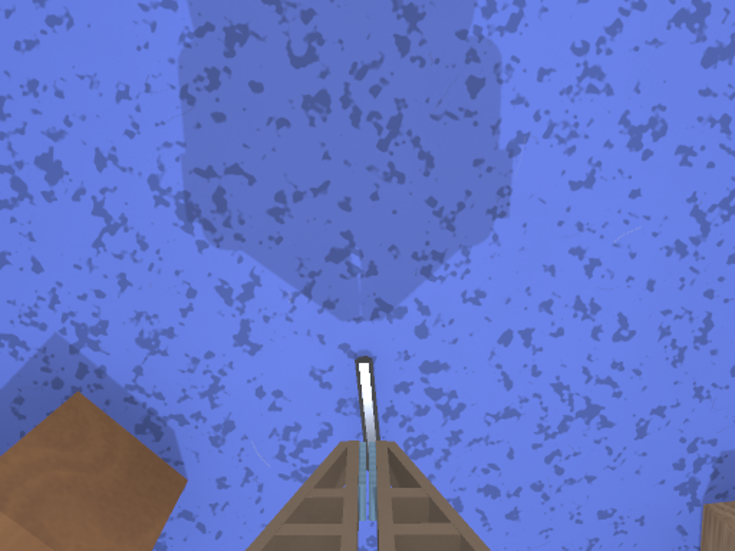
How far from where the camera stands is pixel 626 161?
141 mm

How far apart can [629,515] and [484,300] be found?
9.6 cm

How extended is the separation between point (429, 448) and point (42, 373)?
12.5cm

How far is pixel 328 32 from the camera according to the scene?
0.428ft

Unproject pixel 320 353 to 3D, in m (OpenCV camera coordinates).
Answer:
(-0.015, 0.024, 0.152)

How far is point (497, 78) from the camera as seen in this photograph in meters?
0.134

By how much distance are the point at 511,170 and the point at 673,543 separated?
0.145 meters

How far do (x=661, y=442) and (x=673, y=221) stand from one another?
0.244 feet

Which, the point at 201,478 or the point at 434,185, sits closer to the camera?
the point at 434,185

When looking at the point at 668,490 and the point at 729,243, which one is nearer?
the point at 729,243

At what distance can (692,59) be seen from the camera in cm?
13.4

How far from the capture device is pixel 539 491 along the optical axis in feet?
0.545

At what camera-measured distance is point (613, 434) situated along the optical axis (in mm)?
162

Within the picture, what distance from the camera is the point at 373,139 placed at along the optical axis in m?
0.137

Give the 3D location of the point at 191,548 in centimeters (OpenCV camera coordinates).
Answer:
(-6.1, 9.4, 16.9)

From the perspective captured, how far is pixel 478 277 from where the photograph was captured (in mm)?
148

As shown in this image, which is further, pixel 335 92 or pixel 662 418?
pixel 662 418
